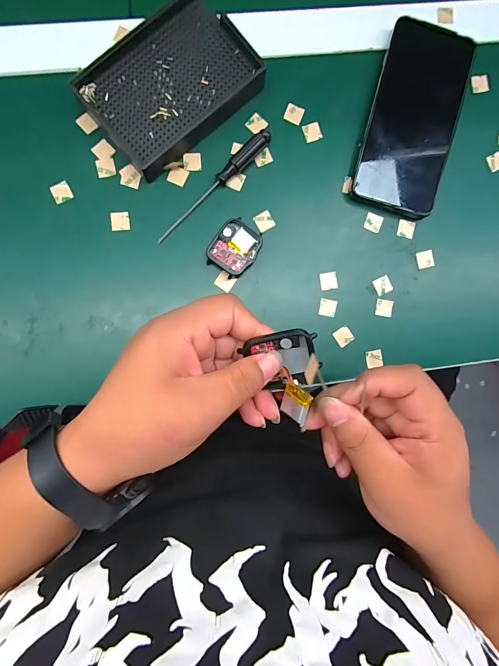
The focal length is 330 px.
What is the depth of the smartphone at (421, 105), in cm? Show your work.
Edge pixels: (440, 26), (389, 210)
Actual size across the view ≈ 17.3 cm
Size in the image = √((440 − 389)² + (210 − 26)²) = 191 px
Depth = focal length × actual size / size in the image = 330 × 17.3 / 191 = 29.9 cm
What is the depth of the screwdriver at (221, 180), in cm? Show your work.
Edge pixels: (157, 243), (269, 131)
Actual size across the view ≈ 13.8 cm
Size in the image = √((269 − 157)² + (243 − 131)²) = 158 px
Depth = focal length × actual size / size in the image = 330 × 13.8 / 158 = 28.8 cm
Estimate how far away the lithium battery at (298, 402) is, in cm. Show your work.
Edge pixels: (289, 381), (303, 427)
Actual size across the view ≈ 3.0 cm
Size in the image = √((303 − 289)² + (427 − 381)²) = 48 px
Depth = focal length × actual size / size in the image = 330 × 3.0 / 48 = 20.6 cm
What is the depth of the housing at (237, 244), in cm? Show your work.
Edge pixels: (250, 227), (220, 269)
Actual size across the view ≈ 4.5 cm
Size in the image = √((250 − 220)² + (269 − 227)²) = 52 px
Depth = focal length × actual size / size in the image = 330 × 4.5 / 52 = 28.6 cm
